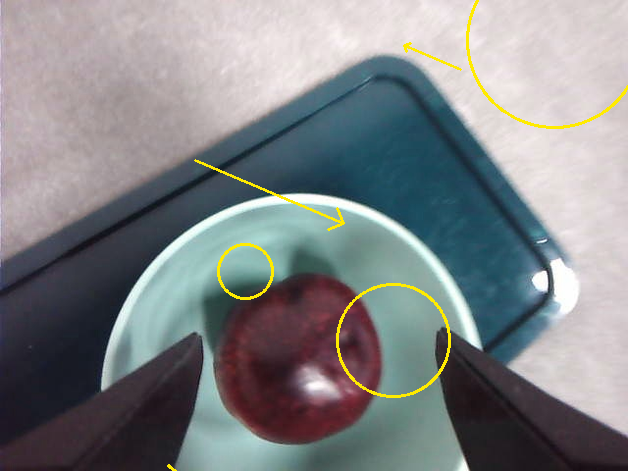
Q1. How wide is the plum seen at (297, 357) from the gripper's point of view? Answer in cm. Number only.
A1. 6.0

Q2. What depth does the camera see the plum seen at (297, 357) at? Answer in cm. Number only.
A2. 14.9

